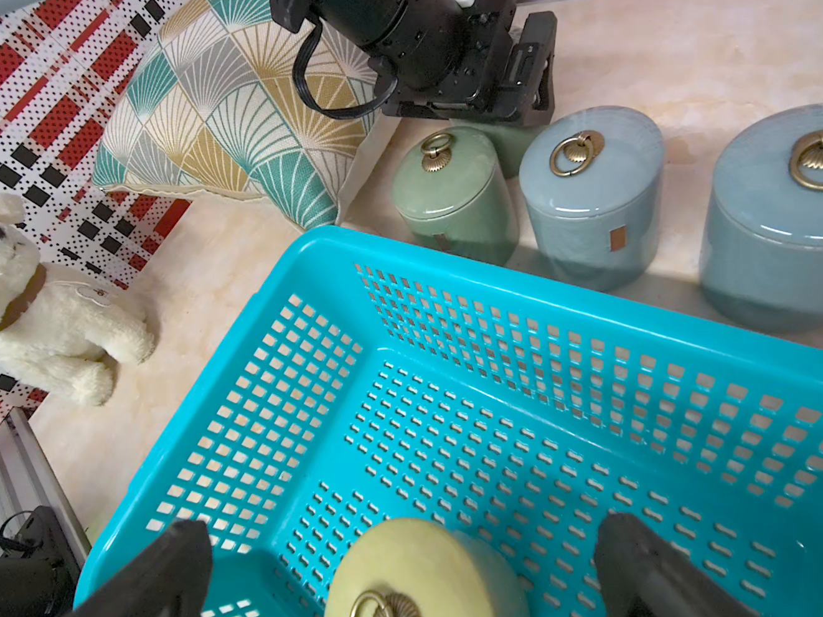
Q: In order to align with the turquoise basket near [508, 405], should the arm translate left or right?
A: right
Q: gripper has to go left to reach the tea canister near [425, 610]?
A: no
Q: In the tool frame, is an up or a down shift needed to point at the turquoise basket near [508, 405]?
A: down
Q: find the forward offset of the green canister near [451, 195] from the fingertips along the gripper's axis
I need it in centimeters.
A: around 22.8 centimeters
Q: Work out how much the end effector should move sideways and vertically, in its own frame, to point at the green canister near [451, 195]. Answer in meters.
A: right 0.034 meters, up 0.027 meters
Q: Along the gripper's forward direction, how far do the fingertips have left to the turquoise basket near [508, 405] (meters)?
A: around 0.170 meters
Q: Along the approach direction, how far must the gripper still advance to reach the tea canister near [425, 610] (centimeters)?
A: around 4.0 centimeters
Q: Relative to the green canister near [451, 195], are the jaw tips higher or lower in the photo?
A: lower
